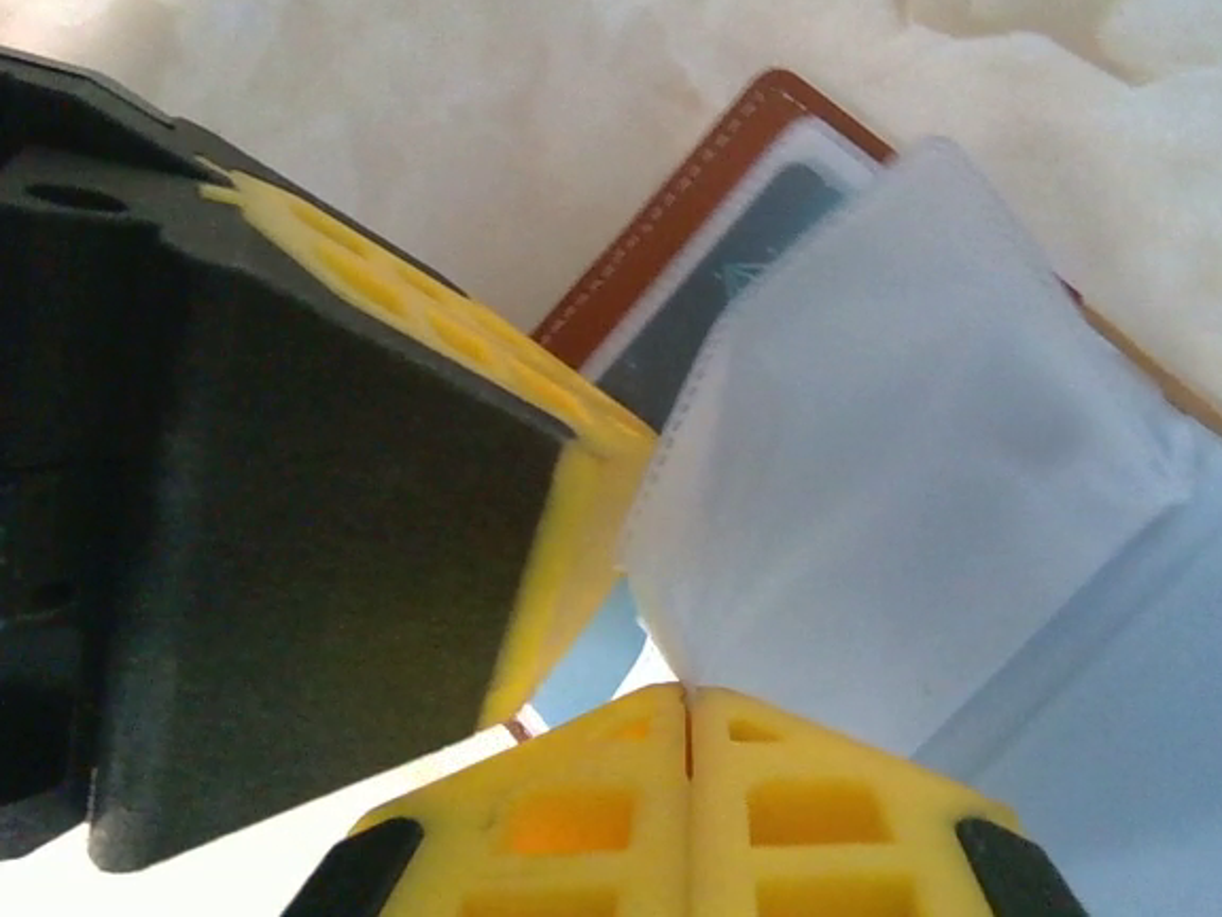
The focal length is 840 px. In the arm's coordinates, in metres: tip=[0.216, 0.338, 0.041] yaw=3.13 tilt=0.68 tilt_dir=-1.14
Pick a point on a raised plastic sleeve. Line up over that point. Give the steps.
Raised plastic sleeve: at (892, 448)
Spot straight below the gripper: (751, 689)
Gap right in the image ≈ 0.022 m
Gap up in the image ≈ 0.034 m
Image right, in the arm's axes = (cos(yaw), sin(yaw)) = (cos(3.13), sin(3.13)) = (-1.000, 0.012)
Image up, in the arm's axes = (-sin(yaw), cos(yaw)) = (-0.012, -1.000)
Move = gap right × image right + gap up × image up = 0.022 × (-1.000, 0.012) + 0.034 × (-0.012, -1.000) = (-0.022, -0.034) m
New position = tip + move = (0.216, 0.338) + (-0.022, -0.034) = (0.194, 0.304) m
Distance to move = √((-0.022)² + (-0.034)²) = 0.040 m
Already lined up (within 0.02 m)? 0.040 ≥ 0.02, so no
